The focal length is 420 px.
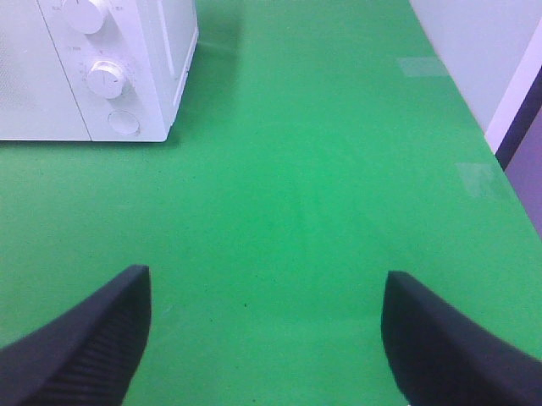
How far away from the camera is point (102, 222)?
452mm

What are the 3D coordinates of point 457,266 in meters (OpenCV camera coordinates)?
(0.181, 0.077, 0.415)

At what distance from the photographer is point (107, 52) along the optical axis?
0.433 metres

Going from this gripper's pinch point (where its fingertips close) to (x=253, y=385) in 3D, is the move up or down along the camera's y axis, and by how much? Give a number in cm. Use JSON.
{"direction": "down", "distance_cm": 12.7}

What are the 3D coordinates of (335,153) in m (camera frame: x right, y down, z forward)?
(0.080, -0.042, 0.529)

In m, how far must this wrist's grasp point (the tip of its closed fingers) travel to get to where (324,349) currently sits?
0.265

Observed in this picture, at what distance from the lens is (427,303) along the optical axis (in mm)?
100

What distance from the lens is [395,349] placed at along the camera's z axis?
0.113m

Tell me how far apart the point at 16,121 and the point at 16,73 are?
0.069 meters

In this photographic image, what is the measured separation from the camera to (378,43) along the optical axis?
2.355ft

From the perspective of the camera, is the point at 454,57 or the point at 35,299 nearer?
the point at 35,299

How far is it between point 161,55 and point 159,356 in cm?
32.3

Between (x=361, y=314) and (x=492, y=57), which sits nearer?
(x=361, y=314)

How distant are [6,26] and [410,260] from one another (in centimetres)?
45.7

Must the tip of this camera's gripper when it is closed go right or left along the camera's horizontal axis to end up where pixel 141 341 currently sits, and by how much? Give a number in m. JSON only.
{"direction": "left", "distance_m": 0.034}

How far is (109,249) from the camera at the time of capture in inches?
16.92

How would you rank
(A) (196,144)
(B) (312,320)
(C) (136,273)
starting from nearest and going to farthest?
(C) (136,273), (B) (312,320), (A) (196,144)

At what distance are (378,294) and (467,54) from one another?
0.398 m

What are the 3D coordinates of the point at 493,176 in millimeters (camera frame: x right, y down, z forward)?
(260, -12, 500)

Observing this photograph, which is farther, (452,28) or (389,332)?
(452,28)

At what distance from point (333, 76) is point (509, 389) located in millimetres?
618

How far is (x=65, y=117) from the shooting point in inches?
19.46

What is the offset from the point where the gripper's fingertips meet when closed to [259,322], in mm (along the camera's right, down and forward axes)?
(-11, 89, 255)

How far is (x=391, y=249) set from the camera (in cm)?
42.9

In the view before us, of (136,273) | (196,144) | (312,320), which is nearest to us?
(136,273)

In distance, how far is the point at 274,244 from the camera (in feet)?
1.422

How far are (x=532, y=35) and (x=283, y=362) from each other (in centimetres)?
43.1
